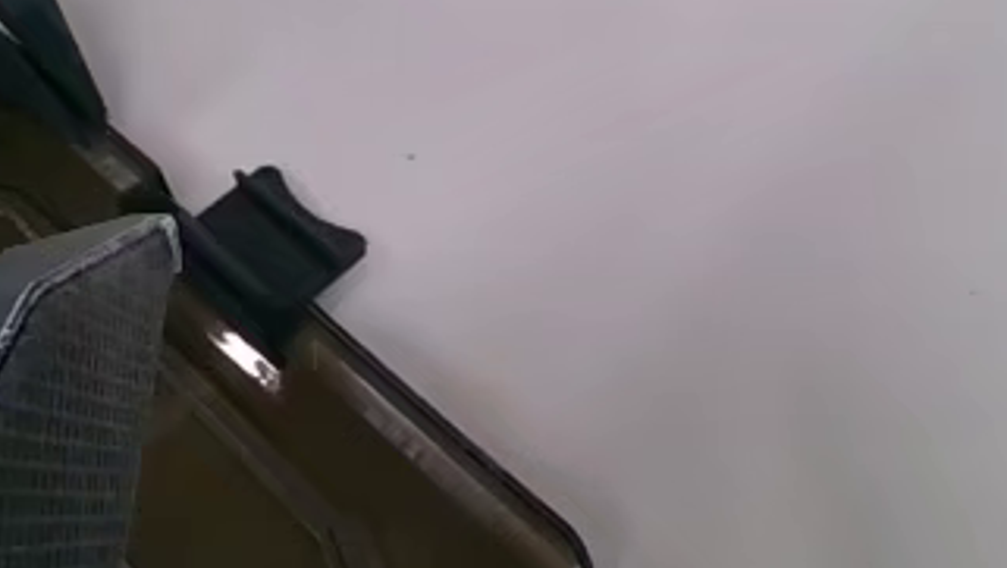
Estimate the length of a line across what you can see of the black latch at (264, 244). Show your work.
Actual span ≈ 2.7 cm
Endpoints: (217, 305), (298, 201)
Apparent span = sqrt((298 - 217)^2 + (305 - 201)^2) = 132 px
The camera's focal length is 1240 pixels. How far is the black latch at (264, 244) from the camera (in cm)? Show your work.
Depth = focal length * actual span / apparent span = 1240 * 2.7 / 132 = 25.4 cm
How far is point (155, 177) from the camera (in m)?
0.27
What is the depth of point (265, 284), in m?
0.25
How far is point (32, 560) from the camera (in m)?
0.07
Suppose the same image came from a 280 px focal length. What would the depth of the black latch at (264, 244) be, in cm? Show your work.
Depth = focal length * actual span / apparent span = 280 * 2.7 / 132 = 5.7 cm
